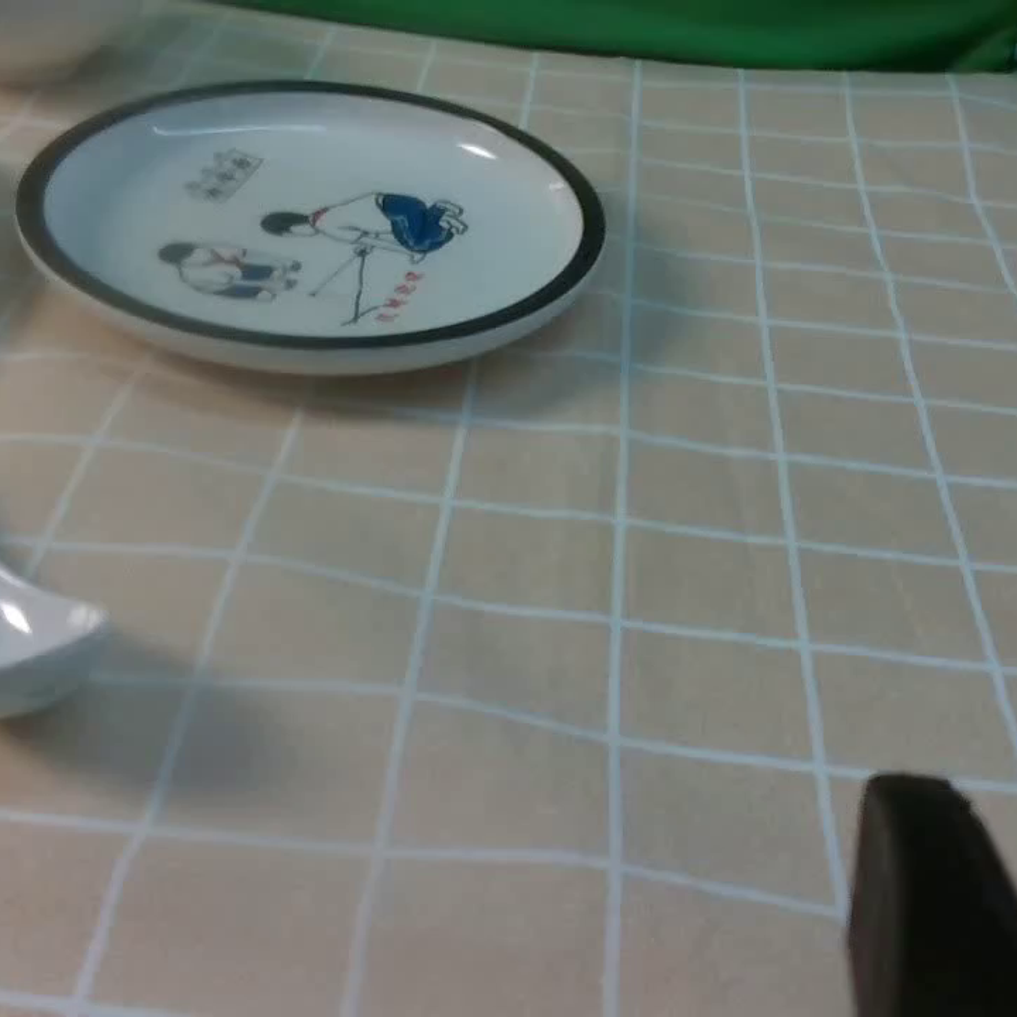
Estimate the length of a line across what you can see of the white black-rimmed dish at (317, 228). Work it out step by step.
True size ~ 18.8 cm
Edge pixels: (19, 228), (603, 228)
Apparent size = 603 - 19 = 584 px
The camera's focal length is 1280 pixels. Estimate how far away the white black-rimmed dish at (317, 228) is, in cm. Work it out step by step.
Distance = focal length * true size / apparent size = 1280 * 18.8 / 584 = 41.2 cm
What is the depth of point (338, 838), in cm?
27.0
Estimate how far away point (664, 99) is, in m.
0.593
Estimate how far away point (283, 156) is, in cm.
49.4
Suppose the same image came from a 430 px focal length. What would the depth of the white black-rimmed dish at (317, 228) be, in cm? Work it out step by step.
Distance = focal length * true size / apparent size = 430 * 18.8 / 584 = 13.8 cm
